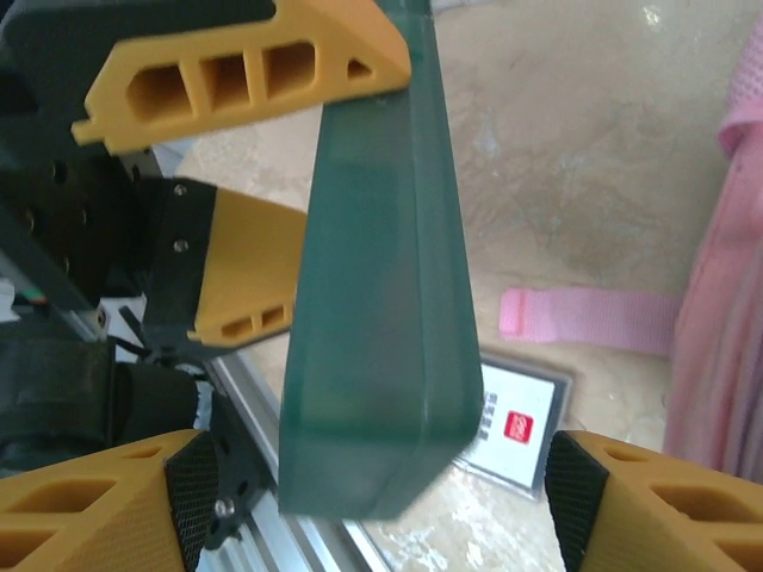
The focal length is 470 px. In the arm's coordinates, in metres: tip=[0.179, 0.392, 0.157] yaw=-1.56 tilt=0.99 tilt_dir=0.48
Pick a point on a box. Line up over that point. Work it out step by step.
Box: pixel (371, 311)
Going straight down, the gripper lands at: (382, 452)
Offset right in the picture ≈ 0.017 m (as if seen from straight overhead; perspective puts the point's pixel left of the landing spot)
Offset up in the picture ≈ 0.019 m
Picture right, in the arm's axes = (cos(yaw), sin(yaw)) = (cos(-1.56), sin(-1.56)) = (0.011, -1.000)
Picture up, in the arm's axes = (-sin(yaw), cos(yaw)) = (1.000, 0.011)
Move = offset right × picture right + offset up × picture up = 0.017 × (0.011, -1.000) + 0.019 × (1.000, 0.011) = (0.019, -0.017) m
Goal = tip + move = (0.179, 0.392) + (0.019, -0.017) = (0.198, 0.375) m
Distance to move = √(0.019² + (-0.017)²) = 0.025 m
Lined up before moving (within 0.02 m)? 0.025 ≥ 0.02, so no
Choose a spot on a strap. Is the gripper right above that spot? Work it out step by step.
Strap: pixel (595, 318)
Going straight down, the gripper lands at: (382, 452)
Offset right in the picture ≈ 0.019 m
Offset up in the picture ≈ 0.059 m
Picture right, in the arm's axes = (cos(yaw), sin(yaw)) = (cos(-1.56), sin(-1.56)) = (0.011, -1.000)
Picture up, in the arm's axes = (-sin(yaw), cos(yaw)) = (1.000, 0.011)
Move = offset right × picture right + offset up × picture up = 0.019 × (0.011, -1.000) + 0.059 × (1.000, 0.011) = (0.059, -0.018) m
Goal = tip + move = (0.179, 0.392) + (0.059, -0.018) = (0.238, 0.374) m
Distance to move = √(0.059² + (-0.018)²) = 0.062 m
Lined up (within 0.02 m)? 0.062 ≥ 0.02, so no
